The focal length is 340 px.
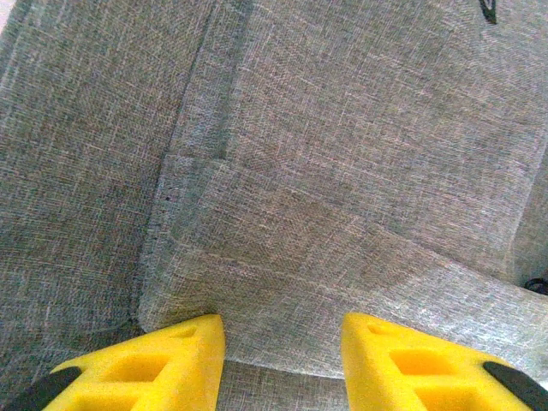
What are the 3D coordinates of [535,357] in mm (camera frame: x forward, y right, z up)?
(124, 97, -57)

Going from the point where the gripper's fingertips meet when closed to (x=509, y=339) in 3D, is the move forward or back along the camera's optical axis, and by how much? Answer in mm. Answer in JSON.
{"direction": "forward", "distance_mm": 23}

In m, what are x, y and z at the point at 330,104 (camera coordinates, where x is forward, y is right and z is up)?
(0.094, 0.015, 0.028)

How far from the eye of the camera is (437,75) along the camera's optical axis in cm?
10.2

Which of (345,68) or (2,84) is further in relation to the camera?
(345,68)

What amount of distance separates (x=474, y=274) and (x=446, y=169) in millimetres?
34

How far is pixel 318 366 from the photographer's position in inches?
3.85

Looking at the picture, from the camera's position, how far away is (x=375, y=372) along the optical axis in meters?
0.063

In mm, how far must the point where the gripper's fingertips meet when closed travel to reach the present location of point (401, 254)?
40

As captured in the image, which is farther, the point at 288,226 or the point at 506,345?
the point at 506,345

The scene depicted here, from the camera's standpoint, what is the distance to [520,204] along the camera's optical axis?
0.112 meters

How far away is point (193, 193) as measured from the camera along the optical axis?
8.0 cm

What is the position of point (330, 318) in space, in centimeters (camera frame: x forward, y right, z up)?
(9.5, 1.6, -3.2)

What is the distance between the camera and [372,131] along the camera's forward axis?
97mm

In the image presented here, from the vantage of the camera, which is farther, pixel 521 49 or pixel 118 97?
pixel 521 49

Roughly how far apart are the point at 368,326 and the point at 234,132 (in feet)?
0.188

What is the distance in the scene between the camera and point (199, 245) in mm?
79

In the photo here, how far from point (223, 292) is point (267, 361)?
0.087 ft

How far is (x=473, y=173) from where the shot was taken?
107 mm

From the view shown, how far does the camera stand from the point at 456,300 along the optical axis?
4.08 inches

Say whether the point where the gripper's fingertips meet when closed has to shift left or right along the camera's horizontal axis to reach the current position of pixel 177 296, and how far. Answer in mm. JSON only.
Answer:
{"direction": "left", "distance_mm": 25}

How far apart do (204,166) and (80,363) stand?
0.048m

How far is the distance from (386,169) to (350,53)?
3.5 centimetres

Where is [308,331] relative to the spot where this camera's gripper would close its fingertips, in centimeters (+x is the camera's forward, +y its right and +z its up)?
(0.1, 0.8, -0.1)

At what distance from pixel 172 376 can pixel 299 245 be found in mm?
42
